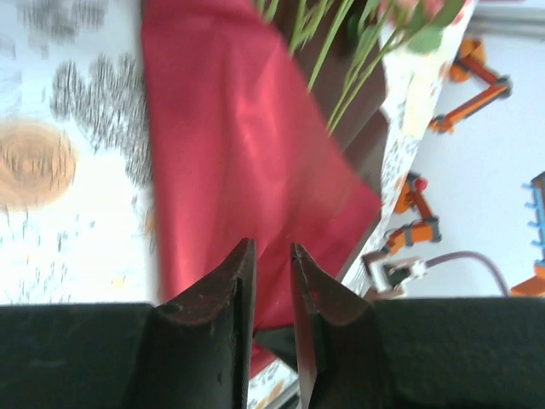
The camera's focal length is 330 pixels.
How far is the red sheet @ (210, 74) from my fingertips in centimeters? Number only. 10.6
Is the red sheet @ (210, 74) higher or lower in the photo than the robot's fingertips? higher
